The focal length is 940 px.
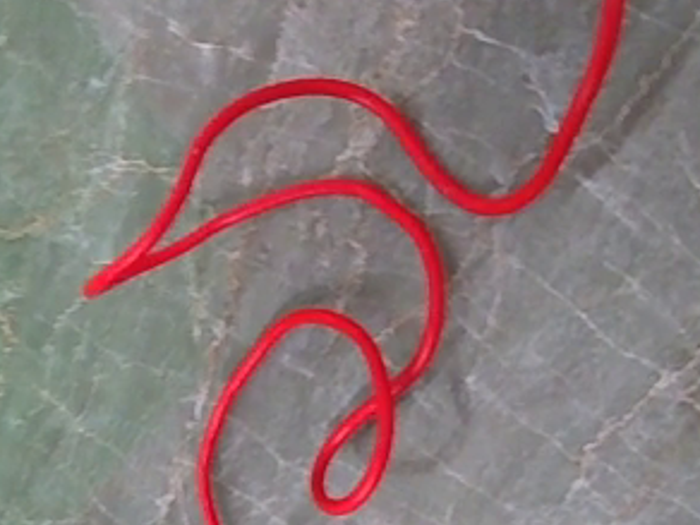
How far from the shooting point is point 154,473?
0.210 m

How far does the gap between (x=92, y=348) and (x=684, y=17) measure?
142 mm

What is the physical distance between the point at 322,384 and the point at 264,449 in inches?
0.84

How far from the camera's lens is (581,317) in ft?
0.511

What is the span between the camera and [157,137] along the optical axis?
202mm

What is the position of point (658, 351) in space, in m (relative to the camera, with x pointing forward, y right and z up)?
(0.150, 0.046, -0.014)

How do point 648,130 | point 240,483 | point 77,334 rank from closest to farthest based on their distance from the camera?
point 648,130, point 240,483, point 77,334

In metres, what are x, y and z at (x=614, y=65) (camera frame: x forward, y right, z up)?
(0.151, 0.039, 0.029)

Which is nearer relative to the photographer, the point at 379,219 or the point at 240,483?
the point at 379,219

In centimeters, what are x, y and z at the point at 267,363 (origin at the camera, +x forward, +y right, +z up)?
(19.0, -1.7, -2.1)

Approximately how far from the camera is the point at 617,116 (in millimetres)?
151

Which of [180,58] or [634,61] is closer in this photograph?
[634,61]

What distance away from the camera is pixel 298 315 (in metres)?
0.184

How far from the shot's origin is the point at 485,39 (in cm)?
16.2

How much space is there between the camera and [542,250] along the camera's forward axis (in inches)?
6.24

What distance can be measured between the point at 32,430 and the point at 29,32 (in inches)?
3.92

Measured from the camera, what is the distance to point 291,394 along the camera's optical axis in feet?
0.617

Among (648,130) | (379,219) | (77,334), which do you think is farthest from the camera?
(77,334)

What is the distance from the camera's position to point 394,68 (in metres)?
0.171

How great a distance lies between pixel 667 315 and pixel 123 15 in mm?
128

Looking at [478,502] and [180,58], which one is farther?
[180,58]

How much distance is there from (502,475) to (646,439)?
0.025 metres

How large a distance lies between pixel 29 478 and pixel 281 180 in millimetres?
113
